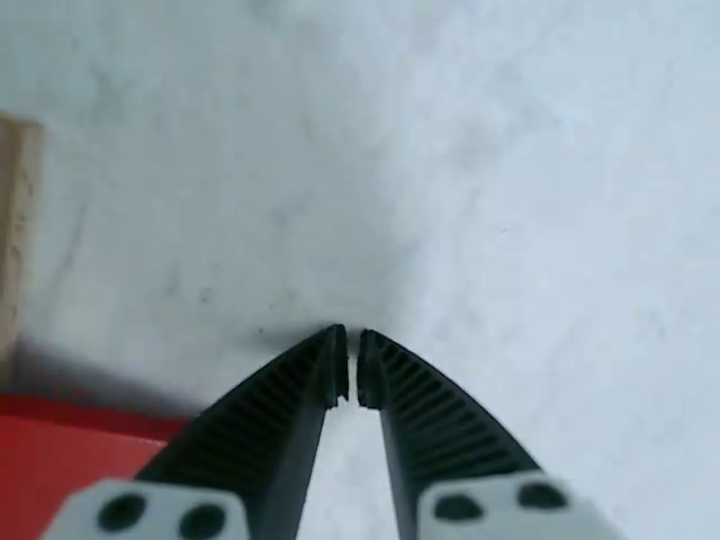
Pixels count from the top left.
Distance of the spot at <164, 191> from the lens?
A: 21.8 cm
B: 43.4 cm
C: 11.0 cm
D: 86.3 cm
C
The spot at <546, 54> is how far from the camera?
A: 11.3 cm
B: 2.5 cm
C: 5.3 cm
A
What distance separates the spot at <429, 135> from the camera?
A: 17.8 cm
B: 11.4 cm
B
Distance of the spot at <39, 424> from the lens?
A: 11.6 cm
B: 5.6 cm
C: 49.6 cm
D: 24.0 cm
A
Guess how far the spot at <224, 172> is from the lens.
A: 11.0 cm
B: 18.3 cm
A
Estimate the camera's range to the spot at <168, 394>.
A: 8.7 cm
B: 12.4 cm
B
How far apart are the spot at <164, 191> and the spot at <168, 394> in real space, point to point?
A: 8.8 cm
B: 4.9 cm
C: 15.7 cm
B
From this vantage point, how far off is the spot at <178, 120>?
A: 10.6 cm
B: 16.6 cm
A
